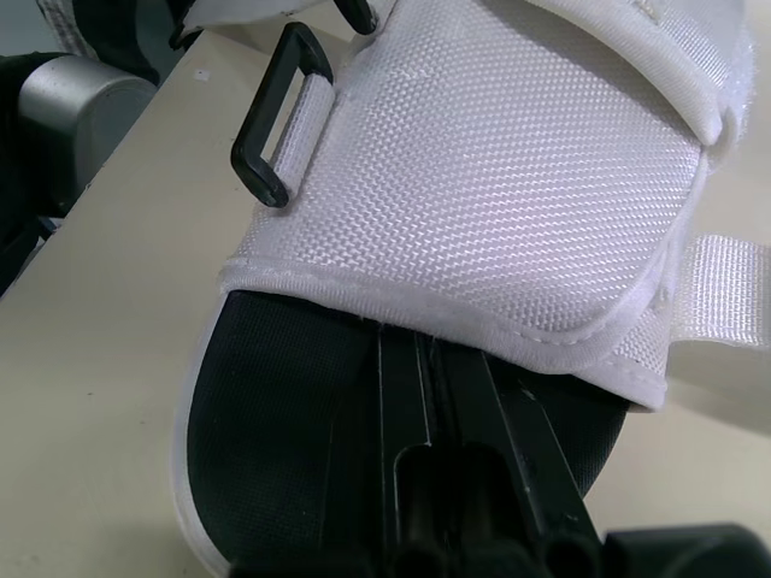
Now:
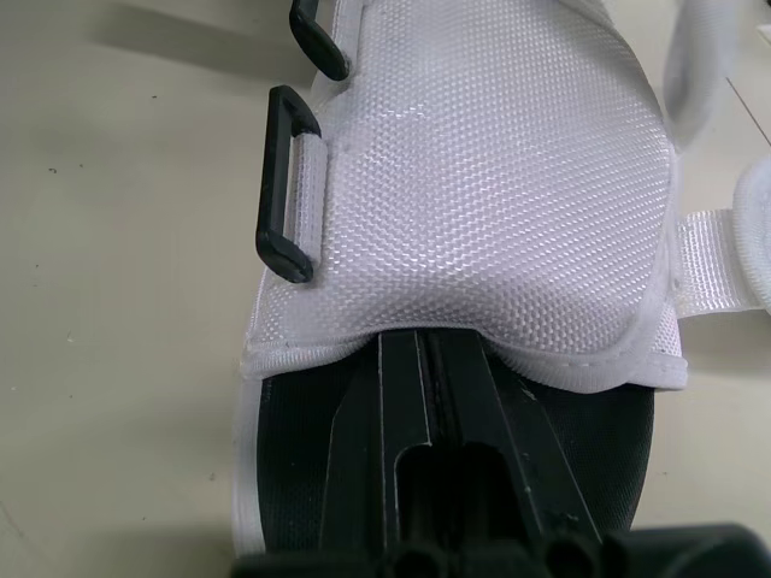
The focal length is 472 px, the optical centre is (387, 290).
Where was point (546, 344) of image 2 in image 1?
moved
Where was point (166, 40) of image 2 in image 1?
hidden
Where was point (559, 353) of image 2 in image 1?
moved
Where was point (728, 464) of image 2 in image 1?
out of view
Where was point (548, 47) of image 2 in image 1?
out of view
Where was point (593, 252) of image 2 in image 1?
moved
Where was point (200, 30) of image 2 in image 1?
hidden
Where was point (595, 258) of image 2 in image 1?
moved
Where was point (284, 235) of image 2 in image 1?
on the gripper
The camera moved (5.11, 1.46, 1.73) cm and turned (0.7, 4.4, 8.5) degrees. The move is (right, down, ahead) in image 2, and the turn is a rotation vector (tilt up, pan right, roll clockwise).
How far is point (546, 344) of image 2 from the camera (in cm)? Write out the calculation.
Match in image 1: it moved, so can't triangulate
Estimated depth ~ 8.2 cm
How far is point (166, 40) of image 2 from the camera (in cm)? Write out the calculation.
Match in image 1: hidden, so can't triangulate
Estimated depth ~ 16.3 cm
